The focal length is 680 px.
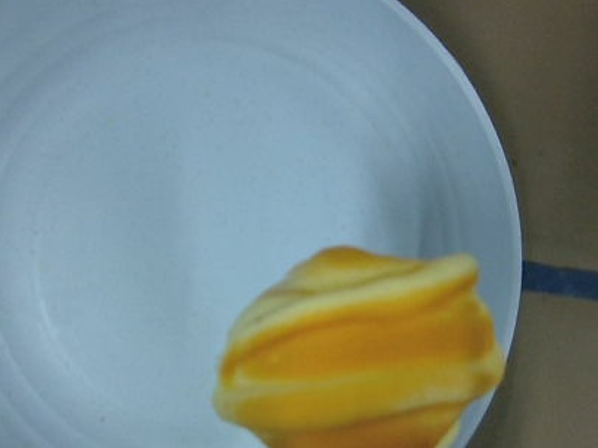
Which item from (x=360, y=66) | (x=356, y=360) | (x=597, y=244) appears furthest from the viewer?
(x=597, y=244)

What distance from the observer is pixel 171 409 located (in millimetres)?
230

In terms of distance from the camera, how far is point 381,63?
21.6cm

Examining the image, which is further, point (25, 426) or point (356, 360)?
point (25, 426)

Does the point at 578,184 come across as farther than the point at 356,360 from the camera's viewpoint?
Yes

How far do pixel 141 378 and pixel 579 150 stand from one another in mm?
169

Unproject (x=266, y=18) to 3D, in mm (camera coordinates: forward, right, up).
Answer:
(216, -10, 64)

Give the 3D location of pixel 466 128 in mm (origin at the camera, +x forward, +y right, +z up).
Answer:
(210, 51, 29)

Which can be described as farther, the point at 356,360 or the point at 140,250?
the point at 140,250

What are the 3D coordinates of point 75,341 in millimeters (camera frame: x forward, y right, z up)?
(227, -75, -39)

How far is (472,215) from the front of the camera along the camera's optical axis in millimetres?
219

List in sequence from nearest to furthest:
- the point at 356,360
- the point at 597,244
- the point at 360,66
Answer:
the point at 356,360
the point at 360,66
the point at 597,244

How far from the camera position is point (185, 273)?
0.228 metres

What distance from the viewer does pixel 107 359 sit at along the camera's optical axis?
0.749ft

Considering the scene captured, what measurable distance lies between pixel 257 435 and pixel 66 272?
4.92 inches

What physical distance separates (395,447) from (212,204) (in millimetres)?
127

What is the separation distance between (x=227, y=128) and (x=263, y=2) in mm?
41

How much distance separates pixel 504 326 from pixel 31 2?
0.172 meters

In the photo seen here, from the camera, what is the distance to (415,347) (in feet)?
0.398

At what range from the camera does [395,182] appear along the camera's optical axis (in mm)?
229

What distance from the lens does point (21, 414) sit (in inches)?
8.71

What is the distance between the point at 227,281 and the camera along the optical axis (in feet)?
0.752

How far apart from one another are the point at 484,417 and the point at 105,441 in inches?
5.21
